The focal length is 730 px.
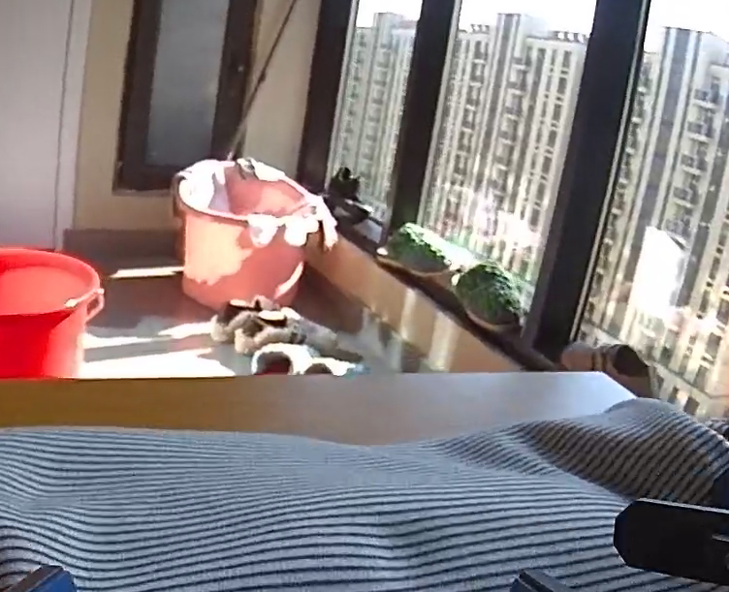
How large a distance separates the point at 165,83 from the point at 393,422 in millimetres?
2194

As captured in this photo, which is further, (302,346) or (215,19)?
(215,19)

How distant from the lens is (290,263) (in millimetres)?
1994

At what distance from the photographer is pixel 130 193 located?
2386mm

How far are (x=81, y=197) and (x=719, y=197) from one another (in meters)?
1.94

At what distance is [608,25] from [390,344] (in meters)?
0.95

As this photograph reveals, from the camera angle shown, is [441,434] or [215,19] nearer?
[441,434]

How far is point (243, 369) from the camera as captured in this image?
5.293ft

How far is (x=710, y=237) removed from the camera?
1.19m

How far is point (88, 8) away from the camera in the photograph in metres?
2.10

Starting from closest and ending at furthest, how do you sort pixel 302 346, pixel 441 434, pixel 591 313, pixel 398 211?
pixel 441 434 < pixel 591 313 < pixel 302 346 < pixel 398 211

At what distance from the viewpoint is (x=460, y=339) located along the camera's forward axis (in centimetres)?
159.3

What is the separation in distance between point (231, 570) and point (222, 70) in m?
2.43

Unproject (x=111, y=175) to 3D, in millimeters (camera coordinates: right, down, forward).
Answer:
(-839, -424, 2336)

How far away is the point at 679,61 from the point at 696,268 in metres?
0.39

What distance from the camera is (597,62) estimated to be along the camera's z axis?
4.246ft

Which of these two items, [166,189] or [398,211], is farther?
[166,189]

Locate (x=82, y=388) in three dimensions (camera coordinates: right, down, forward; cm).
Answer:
(-15.1, 4.7, 36.9)

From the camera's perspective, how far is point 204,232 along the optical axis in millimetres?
1971

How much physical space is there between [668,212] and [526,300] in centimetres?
38.3

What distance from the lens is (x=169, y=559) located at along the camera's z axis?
0.16 metres

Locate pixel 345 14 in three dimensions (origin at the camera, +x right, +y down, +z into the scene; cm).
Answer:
(-4.7, -98.2, 239.2)

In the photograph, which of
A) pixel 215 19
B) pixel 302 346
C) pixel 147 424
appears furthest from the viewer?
pixel 215 19
